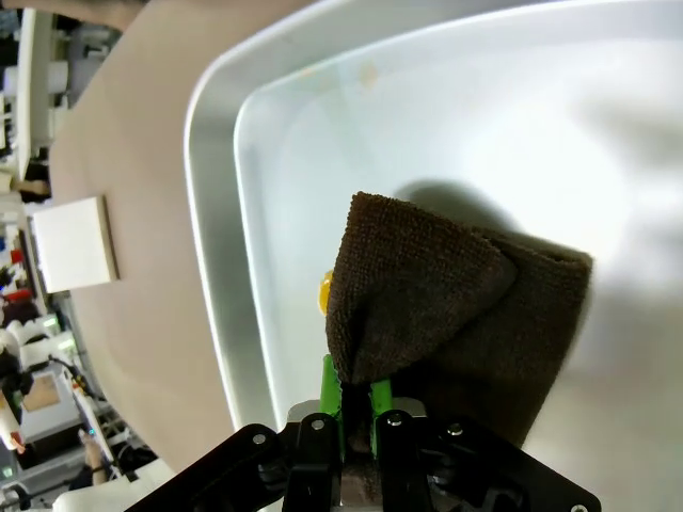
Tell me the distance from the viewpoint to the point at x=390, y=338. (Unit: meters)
0.126 m.
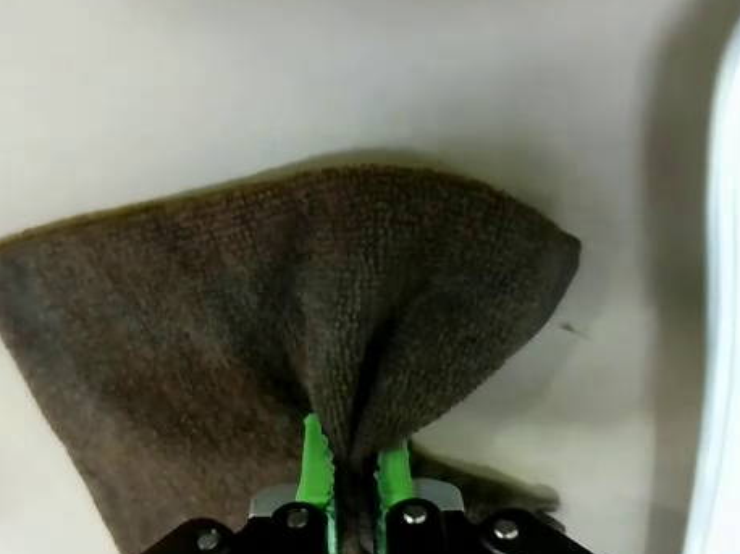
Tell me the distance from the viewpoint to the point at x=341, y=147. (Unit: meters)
0.139 m.
